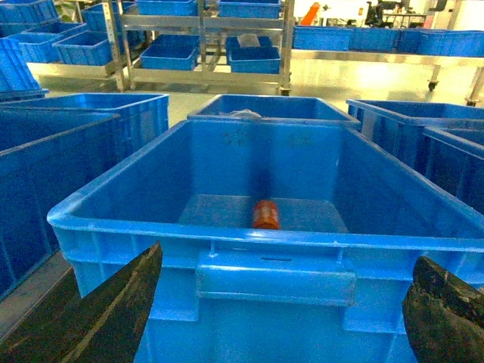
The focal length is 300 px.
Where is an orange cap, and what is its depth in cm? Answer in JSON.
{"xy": [265, 214], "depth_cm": 46.9}
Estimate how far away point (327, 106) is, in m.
0.842
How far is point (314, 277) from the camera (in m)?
0.189
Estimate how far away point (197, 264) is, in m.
0.196
